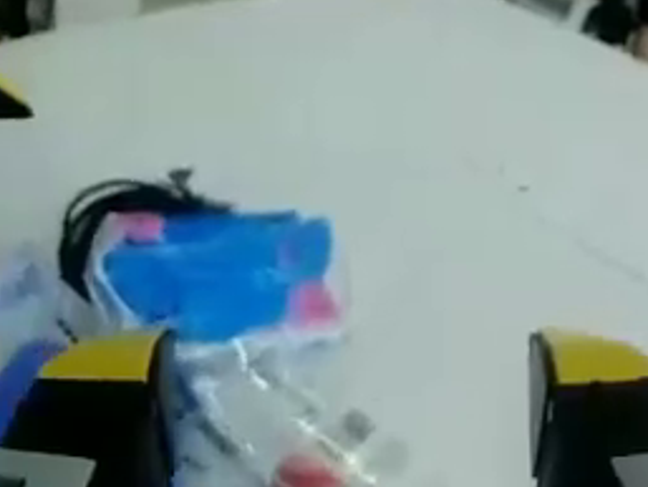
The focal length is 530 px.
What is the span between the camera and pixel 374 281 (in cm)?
36.0

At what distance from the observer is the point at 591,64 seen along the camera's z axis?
753 mm

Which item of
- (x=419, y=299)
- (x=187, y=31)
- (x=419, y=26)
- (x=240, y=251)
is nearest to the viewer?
(x=240, y=251)

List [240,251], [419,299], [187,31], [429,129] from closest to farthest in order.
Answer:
[240,251] < [419,299] < [429,129] < [187,31]

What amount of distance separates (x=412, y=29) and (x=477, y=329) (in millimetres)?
550

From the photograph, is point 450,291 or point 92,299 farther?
point 450,291

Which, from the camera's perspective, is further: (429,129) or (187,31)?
(187,31)

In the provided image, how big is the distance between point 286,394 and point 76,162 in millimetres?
253

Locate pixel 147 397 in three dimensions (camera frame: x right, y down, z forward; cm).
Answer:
(-2.9, 2.7, 8.5)

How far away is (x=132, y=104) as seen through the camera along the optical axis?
18.55 inches

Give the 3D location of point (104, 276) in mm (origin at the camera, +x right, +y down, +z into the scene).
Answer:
(-114, 22, 267)

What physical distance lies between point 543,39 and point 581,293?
60.6 centimetres

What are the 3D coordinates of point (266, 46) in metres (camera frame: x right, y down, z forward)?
(-0.072, -0.235, 0.613)

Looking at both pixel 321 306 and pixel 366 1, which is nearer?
pixel 321 306

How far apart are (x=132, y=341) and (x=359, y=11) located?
2.485 feet

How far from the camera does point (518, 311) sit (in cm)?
35.3

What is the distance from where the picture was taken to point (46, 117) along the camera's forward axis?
433 millimetres

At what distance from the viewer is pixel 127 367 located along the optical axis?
0.09 metres

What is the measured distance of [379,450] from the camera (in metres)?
0.21

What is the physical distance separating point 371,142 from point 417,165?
0.05 m

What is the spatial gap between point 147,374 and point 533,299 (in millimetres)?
326

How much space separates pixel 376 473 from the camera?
0.677 feet

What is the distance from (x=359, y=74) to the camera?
589 millimetres
